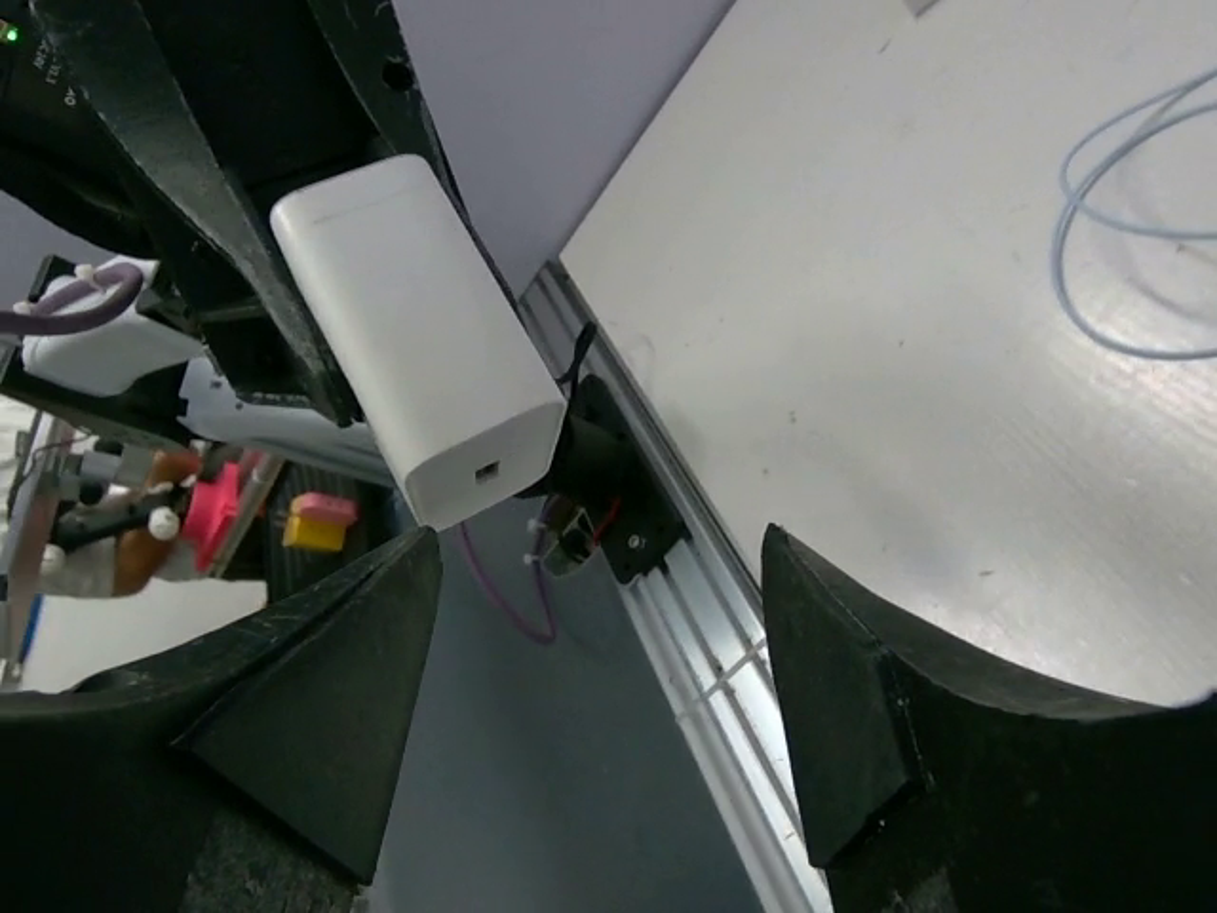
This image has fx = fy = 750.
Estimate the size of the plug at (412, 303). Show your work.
Physical size ≈ 6.8 cm
Edge pixels: (347, 173), (509, 496)
Size in the image = √((509 - 347)² + (496 - 173)²) = 361 px
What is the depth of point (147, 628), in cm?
201.3
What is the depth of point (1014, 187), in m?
0.428
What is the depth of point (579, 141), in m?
0.733
